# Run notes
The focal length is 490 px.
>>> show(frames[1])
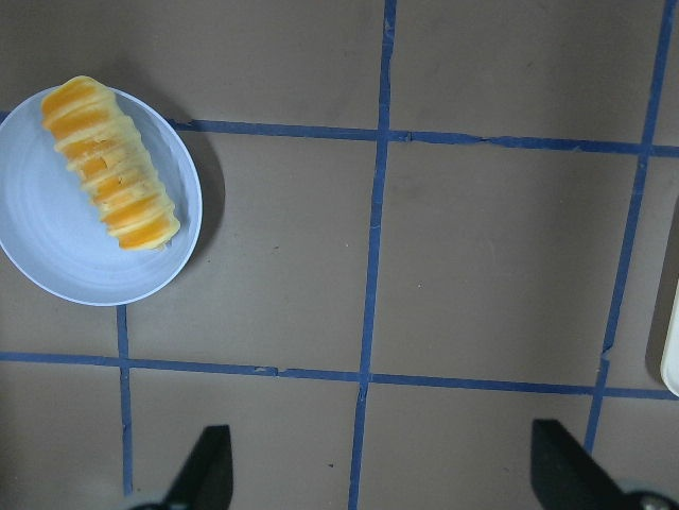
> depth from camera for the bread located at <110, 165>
The range from the camera to the bread located at <110, 165> is 407 mm.
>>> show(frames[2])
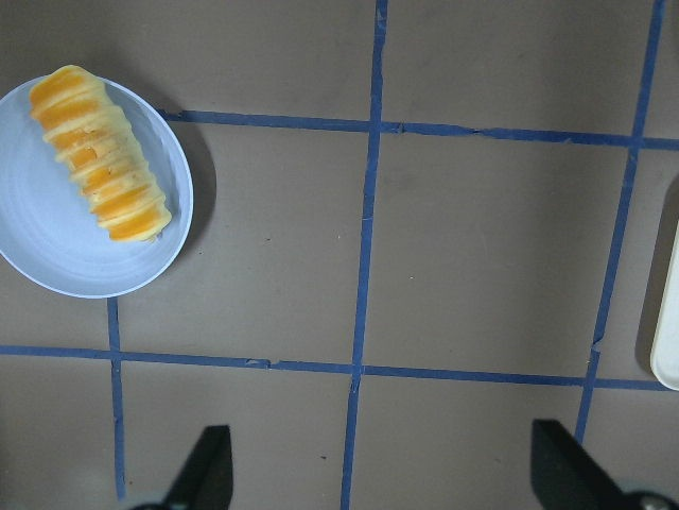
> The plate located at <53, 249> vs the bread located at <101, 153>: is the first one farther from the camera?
yes
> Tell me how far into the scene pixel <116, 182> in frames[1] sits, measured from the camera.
In camera coordinates, pixel <116, 182> in frames[1] has a depth of 410 mm.
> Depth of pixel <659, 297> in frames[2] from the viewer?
Pixel <659, 297> in frames[2] is at a depth of 481 mm.
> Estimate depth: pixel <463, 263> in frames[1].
Pixel <463, 263> in frames[1] appears at a camera distance of 471 mm.
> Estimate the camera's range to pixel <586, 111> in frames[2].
Pixel <586, 111> in frames[2] lies at roughly 441 mm from the camera.
